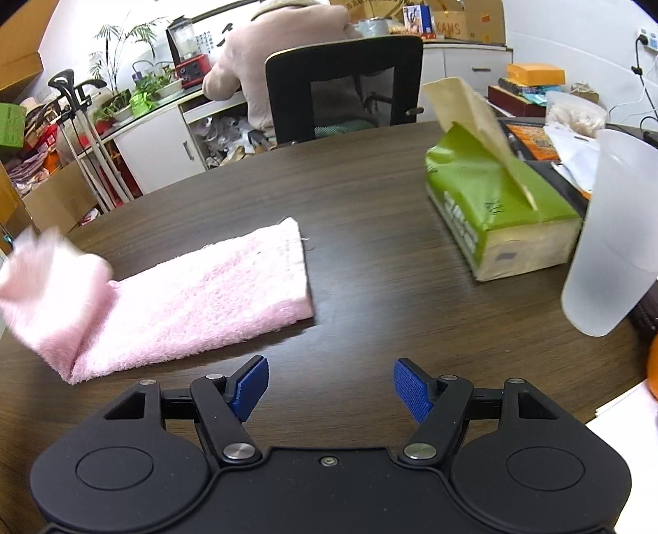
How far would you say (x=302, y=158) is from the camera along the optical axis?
42.7cm

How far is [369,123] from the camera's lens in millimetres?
860

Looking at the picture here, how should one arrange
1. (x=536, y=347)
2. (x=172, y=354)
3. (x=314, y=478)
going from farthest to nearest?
(x=172, y=354), (x=536, y=347), (x=314, y=478)

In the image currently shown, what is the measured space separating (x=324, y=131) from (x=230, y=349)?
2.482ft

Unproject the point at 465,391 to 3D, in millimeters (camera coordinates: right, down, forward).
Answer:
(40, 30, 82)

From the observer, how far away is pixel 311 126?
0.73 metres

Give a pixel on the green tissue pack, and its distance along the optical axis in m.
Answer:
(493,214), 0.192 m

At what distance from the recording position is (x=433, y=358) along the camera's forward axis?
0.19 meters

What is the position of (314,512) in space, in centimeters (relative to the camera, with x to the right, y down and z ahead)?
(-0.3, 3.7, 4.1)

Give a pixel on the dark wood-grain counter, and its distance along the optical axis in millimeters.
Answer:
(370, 214), 306 millimeters

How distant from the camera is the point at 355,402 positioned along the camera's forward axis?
0.607 feet

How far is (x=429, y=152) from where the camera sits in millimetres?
275

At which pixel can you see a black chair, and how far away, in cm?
(345, 86), 70.6 cm

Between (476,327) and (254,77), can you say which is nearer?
(476,327)

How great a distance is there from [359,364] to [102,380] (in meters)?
0.24

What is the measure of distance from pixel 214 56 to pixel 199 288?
6.095 feet

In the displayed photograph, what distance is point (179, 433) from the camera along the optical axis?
0.17m

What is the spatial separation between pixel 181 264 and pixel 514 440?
33.1 cm

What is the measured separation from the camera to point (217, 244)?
32.0 cm

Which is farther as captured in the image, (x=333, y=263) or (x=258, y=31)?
(x=258, y=31)

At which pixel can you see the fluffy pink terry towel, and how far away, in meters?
(197, 299), 0.266 meters
